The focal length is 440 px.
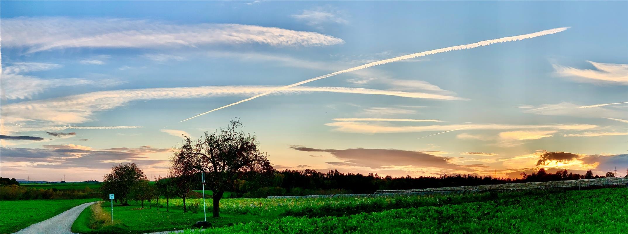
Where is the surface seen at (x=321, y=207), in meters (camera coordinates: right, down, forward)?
(0.60, 7.58, 36.81)

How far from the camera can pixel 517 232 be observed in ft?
66.5

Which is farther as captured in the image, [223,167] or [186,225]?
[223,167]

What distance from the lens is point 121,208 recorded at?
69.0 meters

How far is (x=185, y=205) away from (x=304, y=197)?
27959mm

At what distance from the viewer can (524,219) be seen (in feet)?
75.7

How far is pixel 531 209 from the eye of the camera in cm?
2630

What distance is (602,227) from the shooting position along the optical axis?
69.9 feet

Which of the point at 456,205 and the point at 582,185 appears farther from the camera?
the point at 582,185

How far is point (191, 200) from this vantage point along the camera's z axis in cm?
7538

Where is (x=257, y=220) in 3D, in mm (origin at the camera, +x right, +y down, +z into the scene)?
(-4334, 7959, 33844)

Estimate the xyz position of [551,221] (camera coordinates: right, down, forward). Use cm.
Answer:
(1206, 530, 2228)

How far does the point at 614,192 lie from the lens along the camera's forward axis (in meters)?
39.2

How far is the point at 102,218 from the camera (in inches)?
1441

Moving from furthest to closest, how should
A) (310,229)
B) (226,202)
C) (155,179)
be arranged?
(155,179), (226,202), (310,229)

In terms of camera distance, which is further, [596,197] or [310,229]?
[596,197]

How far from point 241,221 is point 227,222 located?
192cm

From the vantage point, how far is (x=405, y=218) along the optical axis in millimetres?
24250

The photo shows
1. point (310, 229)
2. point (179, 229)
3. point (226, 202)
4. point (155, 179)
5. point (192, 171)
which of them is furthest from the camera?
point (155, 179)

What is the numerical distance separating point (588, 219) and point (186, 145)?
29348 millimetres

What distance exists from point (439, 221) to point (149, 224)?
21733 millimetres

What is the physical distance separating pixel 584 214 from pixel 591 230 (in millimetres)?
4805

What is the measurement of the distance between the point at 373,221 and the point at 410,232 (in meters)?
3.11
